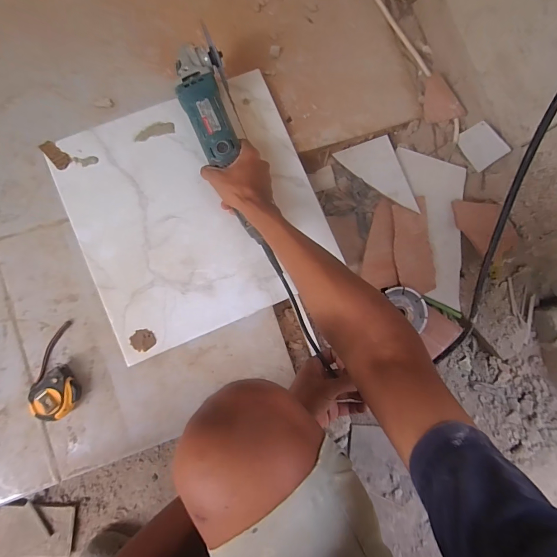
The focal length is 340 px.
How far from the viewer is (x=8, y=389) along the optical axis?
0.54 metres

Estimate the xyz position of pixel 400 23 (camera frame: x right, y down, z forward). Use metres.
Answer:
(0.248, -0.517, 0.686)

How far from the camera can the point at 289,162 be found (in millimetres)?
599

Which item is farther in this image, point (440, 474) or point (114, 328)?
point (114, 328)

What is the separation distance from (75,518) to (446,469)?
649 mm

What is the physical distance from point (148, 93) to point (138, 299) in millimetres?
383

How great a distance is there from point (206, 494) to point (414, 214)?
57.4 centimetres

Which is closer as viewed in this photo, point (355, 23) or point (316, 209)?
point (316, 209)

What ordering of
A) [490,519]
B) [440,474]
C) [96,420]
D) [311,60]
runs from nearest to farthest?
[490,519]
[440,474]
[96,420]
[311,60]

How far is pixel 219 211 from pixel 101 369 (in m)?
0.33

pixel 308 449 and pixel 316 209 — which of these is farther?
pixel 316 209

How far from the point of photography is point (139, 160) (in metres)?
0.58

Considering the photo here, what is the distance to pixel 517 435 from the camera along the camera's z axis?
637mm

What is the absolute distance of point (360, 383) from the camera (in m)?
0.34

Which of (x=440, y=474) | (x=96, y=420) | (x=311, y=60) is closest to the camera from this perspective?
(x=440, y=474)

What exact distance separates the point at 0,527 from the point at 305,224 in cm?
72.1

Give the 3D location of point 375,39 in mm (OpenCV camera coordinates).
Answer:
(192, -472, 668)

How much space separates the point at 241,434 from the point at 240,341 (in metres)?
0.34

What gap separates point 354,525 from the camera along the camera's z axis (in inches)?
10.84

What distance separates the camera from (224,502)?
0.729ft

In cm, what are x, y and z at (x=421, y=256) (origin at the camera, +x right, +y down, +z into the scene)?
(26.5, -4.2, 62.8)

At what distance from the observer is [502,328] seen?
60.2 cm

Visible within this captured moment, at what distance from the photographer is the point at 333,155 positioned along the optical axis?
0.68m
